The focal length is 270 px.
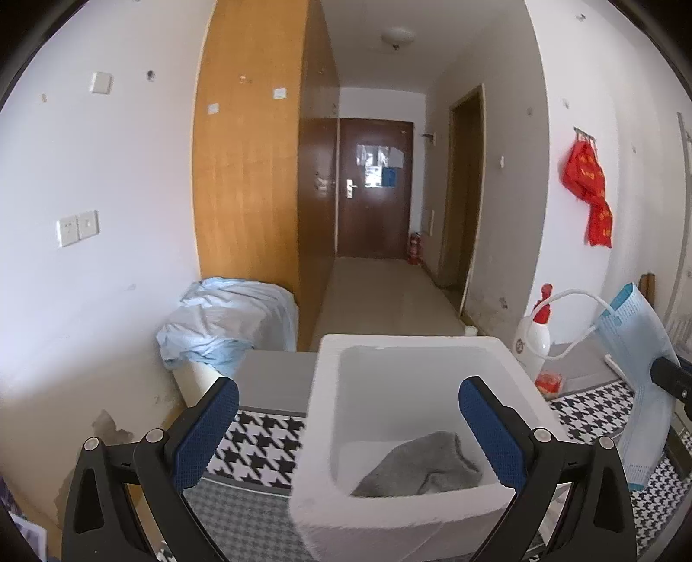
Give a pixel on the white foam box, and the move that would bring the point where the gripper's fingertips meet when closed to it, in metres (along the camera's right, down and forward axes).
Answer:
[322, 432], offset (-0.015, 0.044, 0.014)

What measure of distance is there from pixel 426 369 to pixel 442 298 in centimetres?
253.1

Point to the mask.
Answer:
[636,346]

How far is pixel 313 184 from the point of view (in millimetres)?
1628

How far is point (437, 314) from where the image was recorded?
228.2 centimetres

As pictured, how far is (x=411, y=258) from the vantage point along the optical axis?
3.614m

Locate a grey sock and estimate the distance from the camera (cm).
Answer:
(422, 469), 22.1 cm

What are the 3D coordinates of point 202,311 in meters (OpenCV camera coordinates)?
(-0.681, 0.049, 1.116)

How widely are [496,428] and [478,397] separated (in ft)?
0.060

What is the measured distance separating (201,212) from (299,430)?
1315 millimetres

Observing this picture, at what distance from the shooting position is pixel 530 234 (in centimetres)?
121.1

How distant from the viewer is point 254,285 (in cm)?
130.6

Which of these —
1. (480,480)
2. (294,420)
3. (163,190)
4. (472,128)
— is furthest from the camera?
(472,128)

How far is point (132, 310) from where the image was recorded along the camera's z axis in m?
0.813

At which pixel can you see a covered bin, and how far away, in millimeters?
[225, 324], 1020 millimeters

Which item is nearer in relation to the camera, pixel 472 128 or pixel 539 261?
pixel 539 261

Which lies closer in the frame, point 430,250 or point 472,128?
point 472,128

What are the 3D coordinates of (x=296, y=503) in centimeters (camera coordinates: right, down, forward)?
(-2.5, 9.9, 10.0)

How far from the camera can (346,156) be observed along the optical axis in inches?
129.85

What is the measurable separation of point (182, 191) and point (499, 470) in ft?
4.834

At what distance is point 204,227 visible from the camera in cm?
124.9
